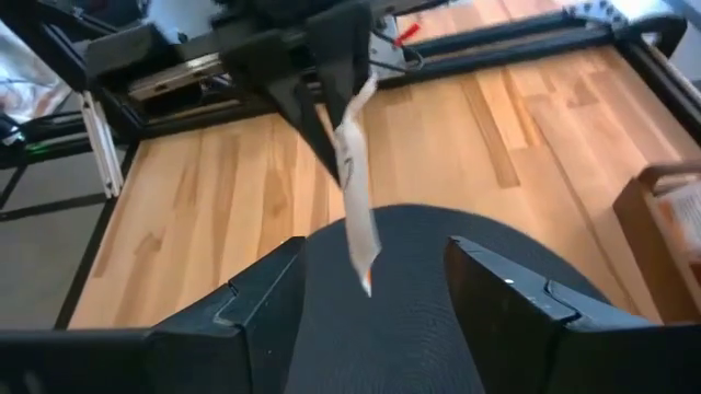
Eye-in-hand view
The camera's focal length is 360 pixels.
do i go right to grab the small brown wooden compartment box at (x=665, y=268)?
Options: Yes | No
Yes
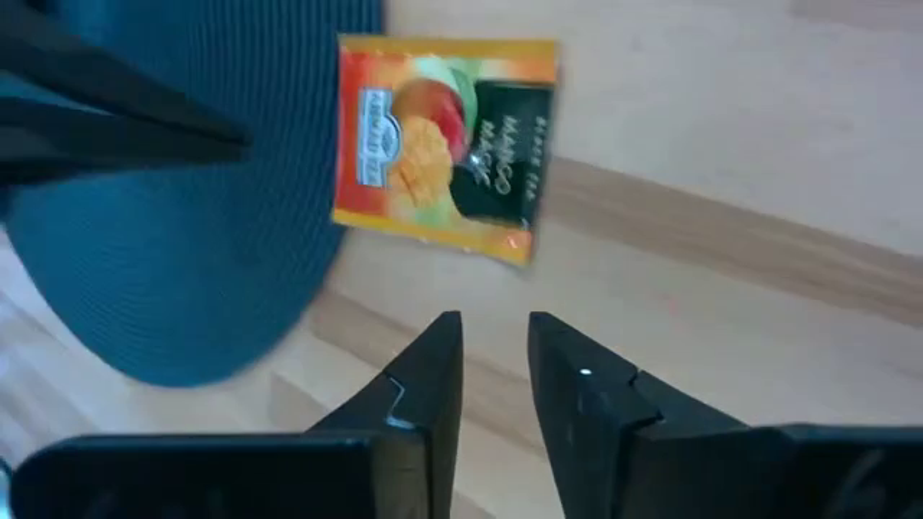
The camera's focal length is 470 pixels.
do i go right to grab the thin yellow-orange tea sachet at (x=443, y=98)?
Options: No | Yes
No
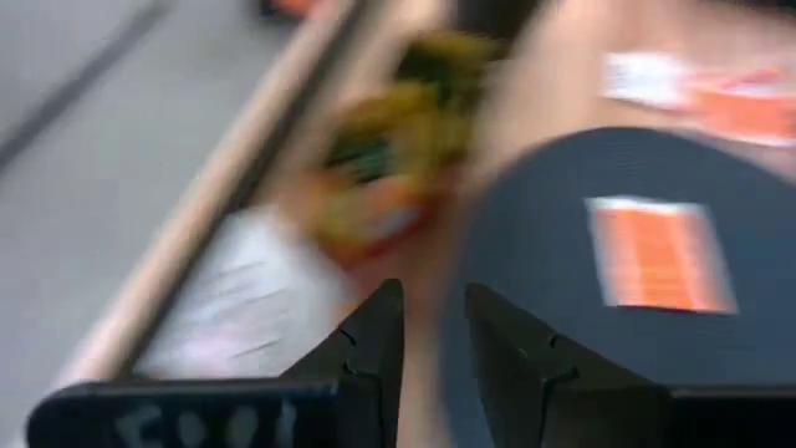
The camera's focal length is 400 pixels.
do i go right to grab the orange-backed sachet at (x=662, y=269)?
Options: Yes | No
Yes
